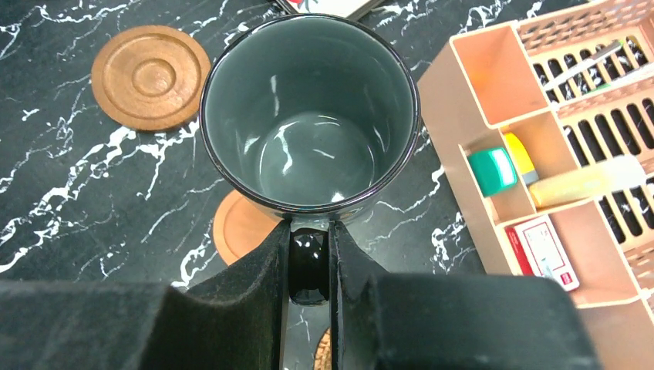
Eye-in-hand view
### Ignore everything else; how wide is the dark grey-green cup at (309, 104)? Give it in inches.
I'd estimate 3.5 in.

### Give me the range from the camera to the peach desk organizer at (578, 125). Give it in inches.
The peach desk organizer at (578, 125) sits about 15.0 in away.

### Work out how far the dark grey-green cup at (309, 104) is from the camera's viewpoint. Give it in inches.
It's about 7.0 in away.

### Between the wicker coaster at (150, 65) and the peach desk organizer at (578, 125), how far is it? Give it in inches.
Approximately 18.3 in.

